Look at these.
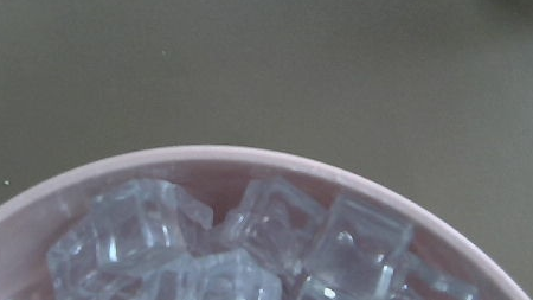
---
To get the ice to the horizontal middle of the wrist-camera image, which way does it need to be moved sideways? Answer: left
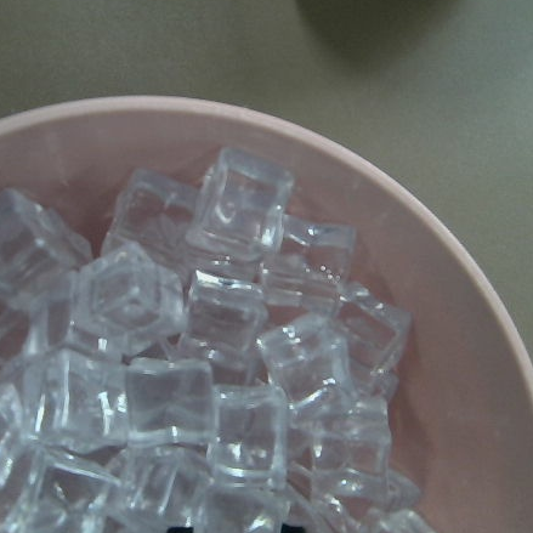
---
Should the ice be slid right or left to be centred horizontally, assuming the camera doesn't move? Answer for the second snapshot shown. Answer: right
